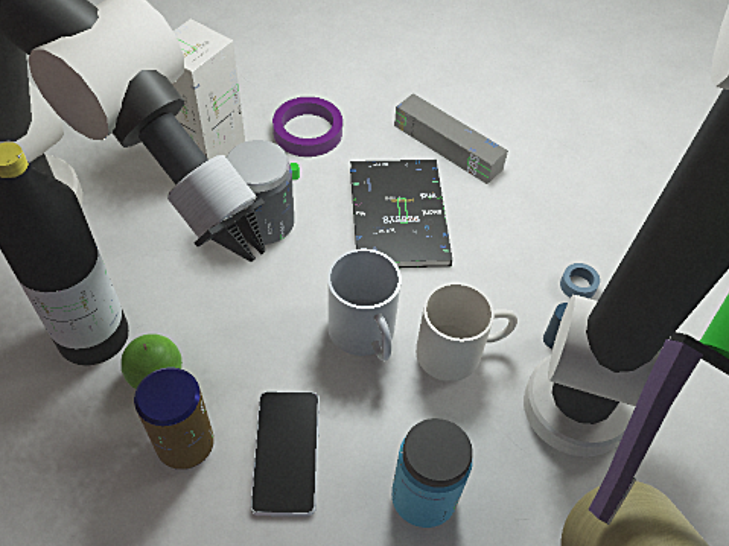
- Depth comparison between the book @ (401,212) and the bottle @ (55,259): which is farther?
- The book
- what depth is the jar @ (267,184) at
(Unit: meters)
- Approximately 0.942 m
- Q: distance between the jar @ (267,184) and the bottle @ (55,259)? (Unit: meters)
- Approximately 0.280 m
